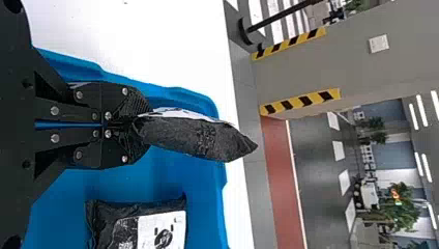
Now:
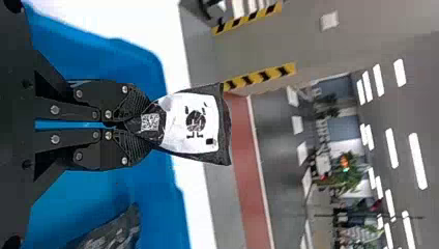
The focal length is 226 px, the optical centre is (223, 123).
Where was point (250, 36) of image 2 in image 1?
[290, 61]
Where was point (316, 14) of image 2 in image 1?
[363, 38]
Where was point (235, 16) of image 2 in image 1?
[275, 41]
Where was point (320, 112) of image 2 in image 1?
[364, 137]
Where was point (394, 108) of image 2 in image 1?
out of view
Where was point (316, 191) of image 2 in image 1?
[361, 226]
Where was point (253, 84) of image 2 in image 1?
[293, 109]
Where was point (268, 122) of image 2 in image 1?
[307, 148]
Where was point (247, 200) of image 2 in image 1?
[285, 232]
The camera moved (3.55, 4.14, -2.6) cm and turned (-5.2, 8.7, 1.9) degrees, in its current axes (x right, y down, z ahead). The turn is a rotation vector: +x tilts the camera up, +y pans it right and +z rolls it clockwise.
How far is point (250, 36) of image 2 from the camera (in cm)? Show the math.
Same point in image 1: (290, 61)
Lens distortion: small
Corrected for the turn = (290, 61) rotated by (5.2, -8.7, -1.9) degrees = (253, 39)
Parallax in x = 253 − 250 = 3 px, too small to triangulate
Depth by eye ≈ 233.3 cm
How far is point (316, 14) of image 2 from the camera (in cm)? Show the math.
Same point in image 1: (363, 38)
Lens distortion: small
Corrected for the turn = (363, 38) rotated by (5.2, -8.7, -1.9) degrees = (321, 17)
Parallax in x = 321 − 316 = 5 px, too small to triangulate
Depth by eye ≈ 205.1 cm
